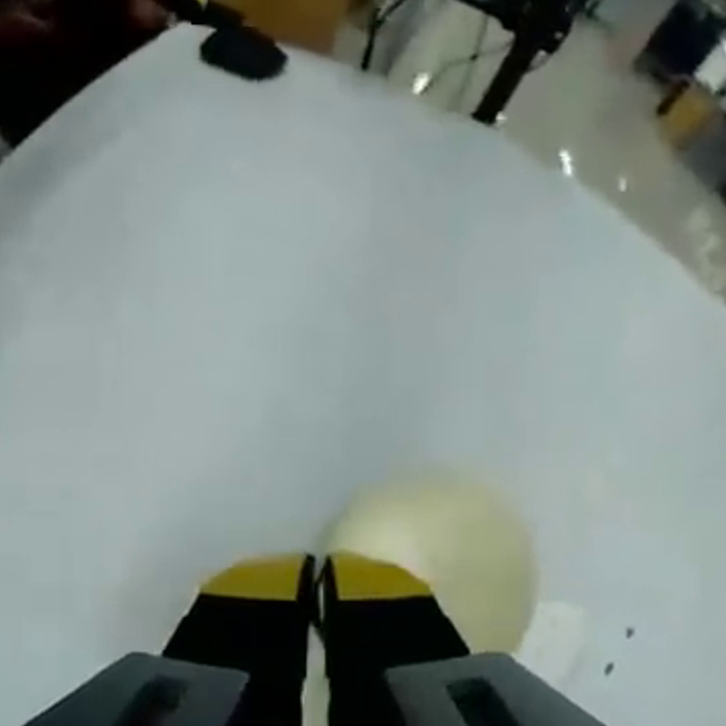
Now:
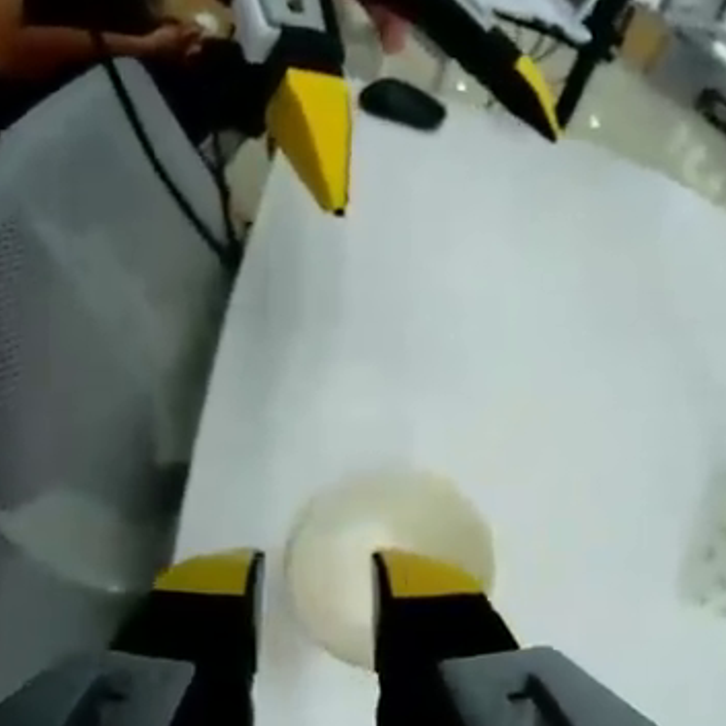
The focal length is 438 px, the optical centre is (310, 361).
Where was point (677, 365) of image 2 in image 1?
[454, 394]
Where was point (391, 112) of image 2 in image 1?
[221, 58]
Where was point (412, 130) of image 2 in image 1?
[236, 77]
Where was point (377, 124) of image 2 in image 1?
[203, 69]
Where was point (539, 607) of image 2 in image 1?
[44, 590]
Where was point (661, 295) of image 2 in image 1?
[479, 300]
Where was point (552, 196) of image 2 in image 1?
[365, 158]
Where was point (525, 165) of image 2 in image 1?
[354, 125]
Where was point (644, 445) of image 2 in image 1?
[309, 477]
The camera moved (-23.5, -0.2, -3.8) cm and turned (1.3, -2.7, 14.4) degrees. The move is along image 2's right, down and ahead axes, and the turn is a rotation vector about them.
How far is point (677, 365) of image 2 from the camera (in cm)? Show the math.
Same point in image 1: (454, 394)
Lens distortion: too large to triangulate
Estimated depth ≈ 30.3 cm
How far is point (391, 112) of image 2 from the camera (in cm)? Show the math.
Same point in image 1: (221, 58)
Lens distortion: too large to triangulate
Estimated depth ≈ 41.4 cm
